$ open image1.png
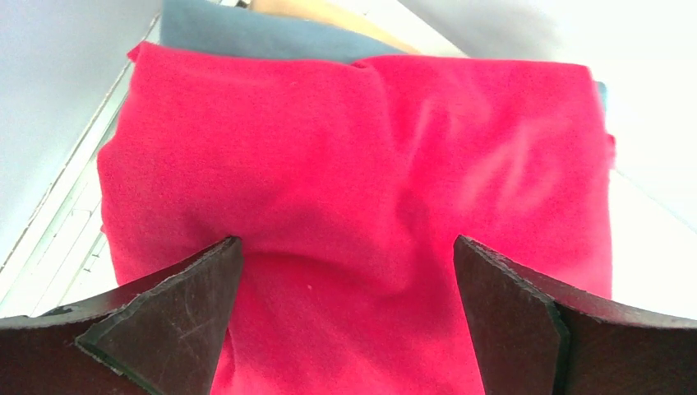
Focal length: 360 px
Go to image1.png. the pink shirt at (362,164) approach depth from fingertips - 1 inch
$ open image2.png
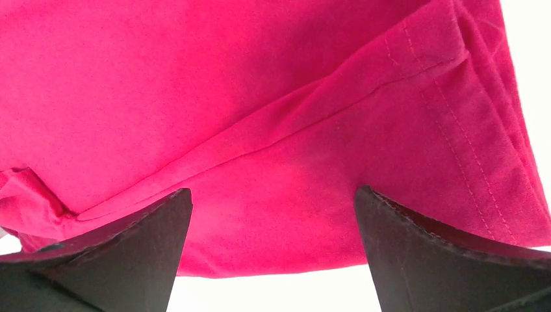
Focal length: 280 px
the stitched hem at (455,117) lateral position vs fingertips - 3 inches to the right
